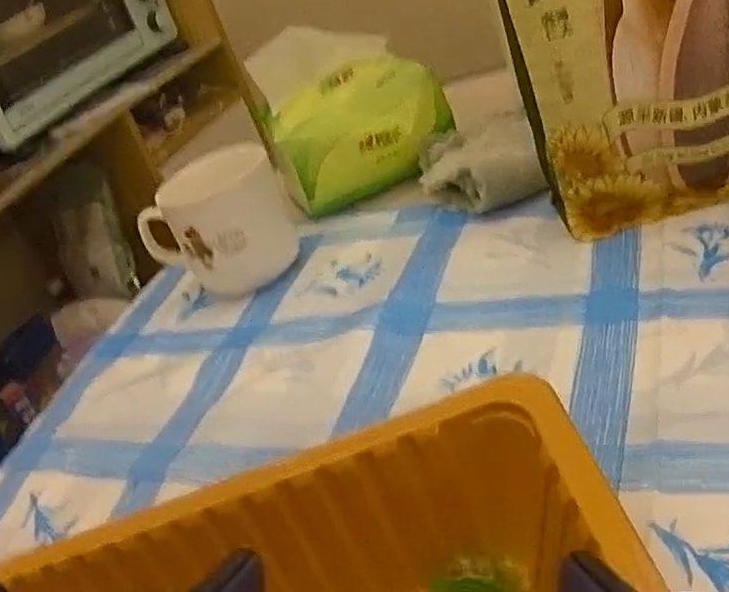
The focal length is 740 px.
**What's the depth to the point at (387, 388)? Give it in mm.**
About 383 mm

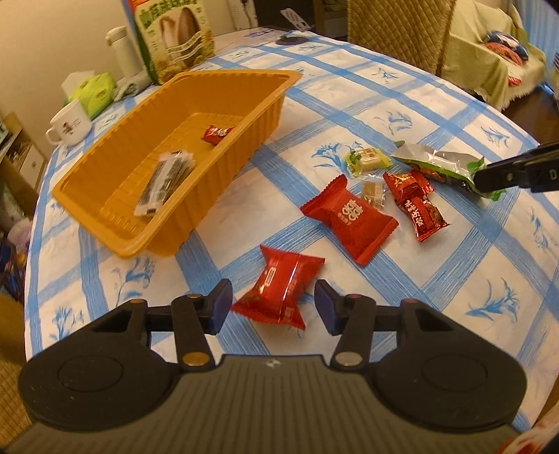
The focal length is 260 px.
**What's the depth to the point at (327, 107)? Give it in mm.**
About 331 mm

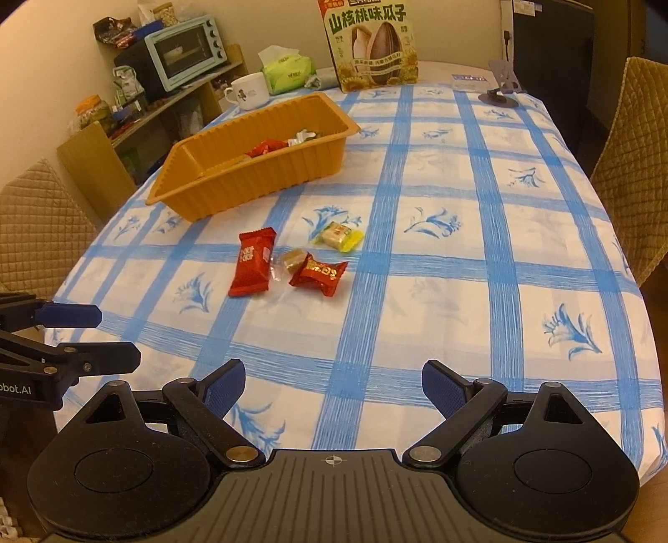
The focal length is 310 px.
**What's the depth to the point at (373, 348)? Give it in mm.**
About 230 mm

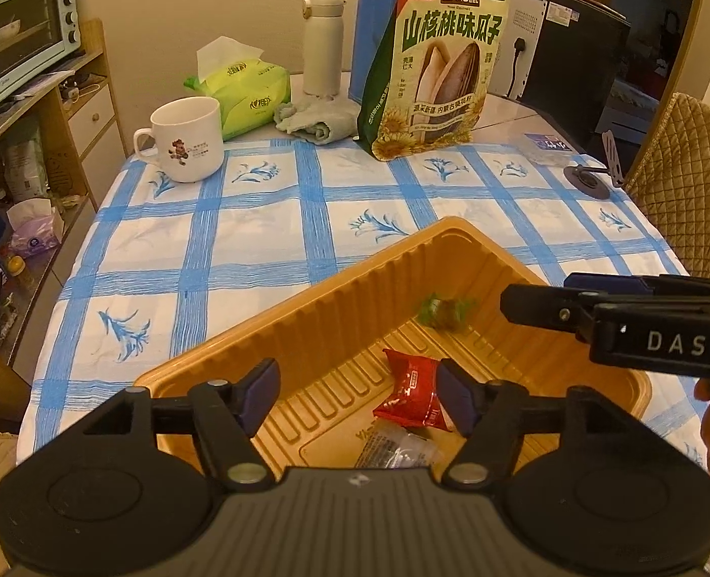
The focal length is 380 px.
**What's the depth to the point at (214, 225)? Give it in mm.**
About 360 mm

